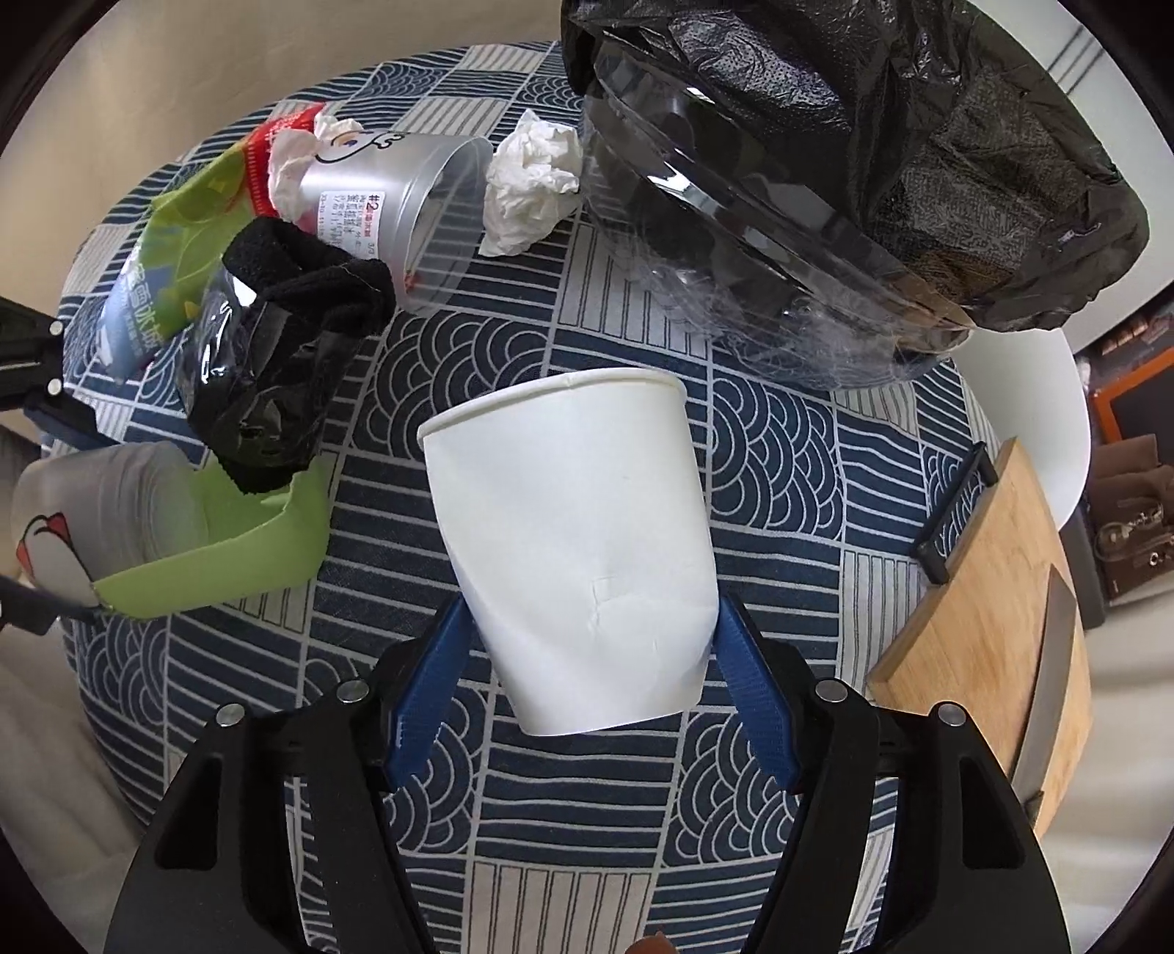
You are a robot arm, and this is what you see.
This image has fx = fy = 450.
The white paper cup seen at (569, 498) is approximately 67 millimeters in width.
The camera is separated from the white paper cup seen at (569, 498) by 105 millimeters.
